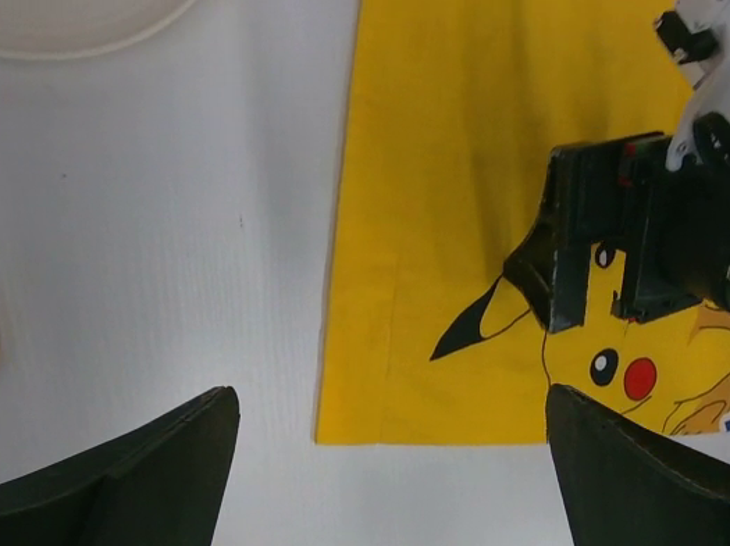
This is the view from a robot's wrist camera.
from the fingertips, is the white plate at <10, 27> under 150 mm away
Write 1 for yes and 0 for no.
0
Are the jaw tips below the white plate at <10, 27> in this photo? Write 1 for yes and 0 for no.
1.
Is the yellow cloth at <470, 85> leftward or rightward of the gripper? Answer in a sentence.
In this image, the yellow cloth at <470, 85> sits on the gripper's right.
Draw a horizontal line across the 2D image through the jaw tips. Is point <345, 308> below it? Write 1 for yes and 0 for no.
0.
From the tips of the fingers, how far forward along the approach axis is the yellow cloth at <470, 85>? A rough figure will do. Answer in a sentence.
For the fingertips to be even with the yellow cloth at <470, 85>, the arm must advance 25 cm.
